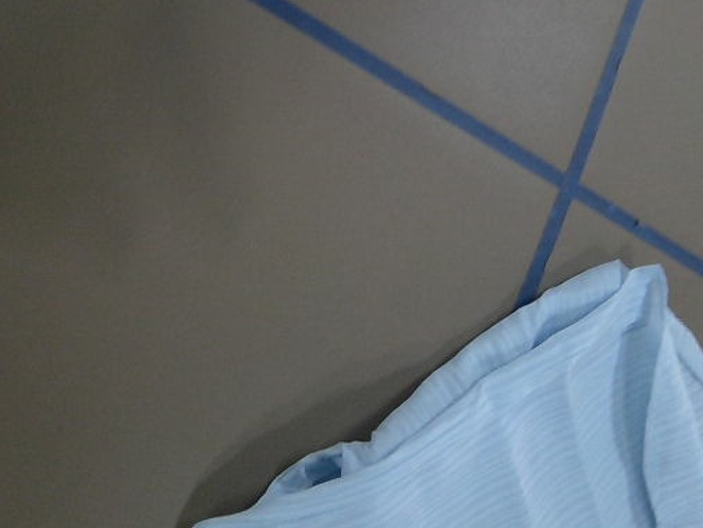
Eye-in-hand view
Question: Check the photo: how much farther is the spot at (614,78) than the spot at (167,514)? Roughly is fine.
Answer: approx. 0.08 metres

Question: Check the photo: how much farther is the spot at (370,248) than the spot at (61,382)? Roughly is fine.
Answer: approx. 0.04 metres

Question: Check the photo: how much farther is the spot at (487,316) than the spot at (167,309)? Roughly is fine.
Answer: approx. 0.05 metres

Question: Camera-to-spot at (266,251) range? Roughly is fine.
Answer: approx. 0.30 metres

